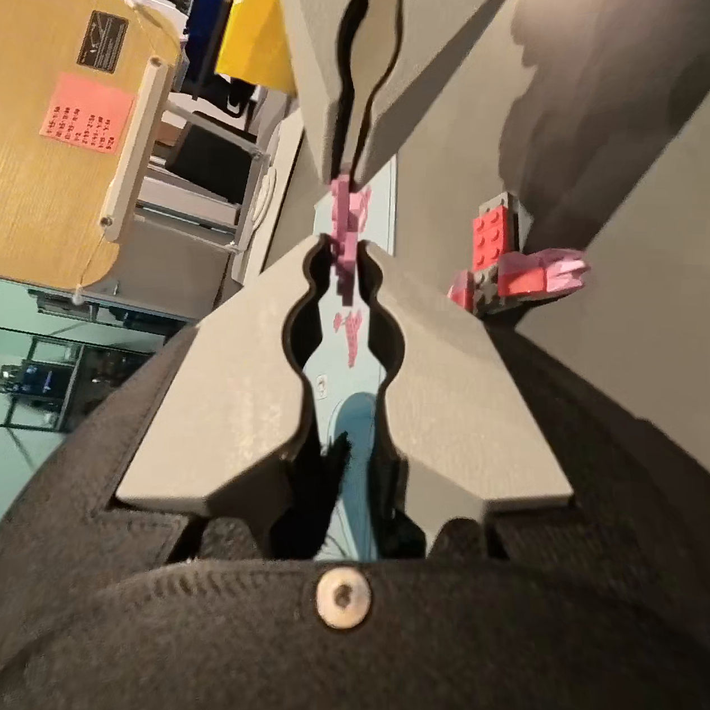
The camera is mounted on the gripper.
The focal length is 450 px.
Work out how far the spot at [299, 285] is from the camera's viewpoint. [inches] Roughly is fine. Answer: 4 in
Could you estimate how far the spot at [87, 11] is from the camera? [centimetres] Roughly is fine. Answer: 46 cm
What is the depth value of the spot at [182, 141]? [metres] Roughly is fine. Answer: 2.72 m
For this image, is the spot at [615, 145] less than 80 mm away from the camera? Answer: no
